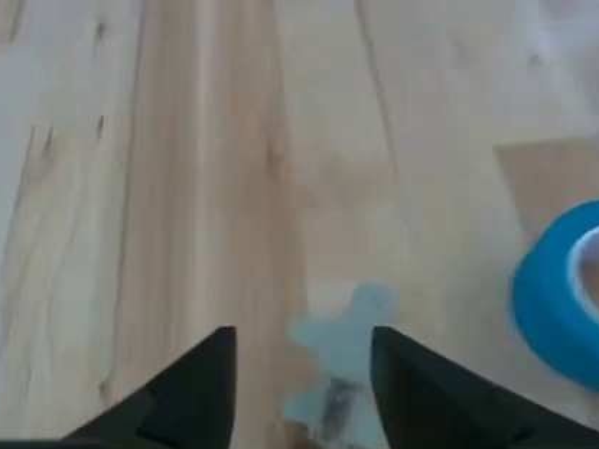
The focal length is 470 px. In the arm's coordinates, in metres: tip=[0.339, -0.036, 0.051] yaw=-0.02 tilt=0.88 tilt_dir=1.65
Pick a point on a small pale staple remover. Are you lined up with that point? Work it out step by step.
Small pale staple remover: pixel (334, 367)
Going straight down, the gripper lands at: (316, 408)
Gap right in the picture: about 0.007 m
Gap up in the picture: about 0.012 m
Picture right, in the arm's axes = (cos(yaw), sin(yaw)) = (cos(-0.02), sin(-0.02)) = (1.000, -0.020)
Picture up, in the arm's axes = (-sin(yaw), cos(yaw)) = (0.020, 1.000)
Move = gap right * picture right + gap up * picture up = 0.007 * (1.000, -0.020) + 0.012 * (0.020, 1.000) = (0.007, 0.012) m
New position = tip + move = (0.339, -0.036) + (0.007, 0.012) = (0.346, -0.024) m
Distance to move = sqrt(0.007^2 + 0.012^2) = 0.014 m
Lined up (within 0.02 m)? 0.014 < 0.02, so yes
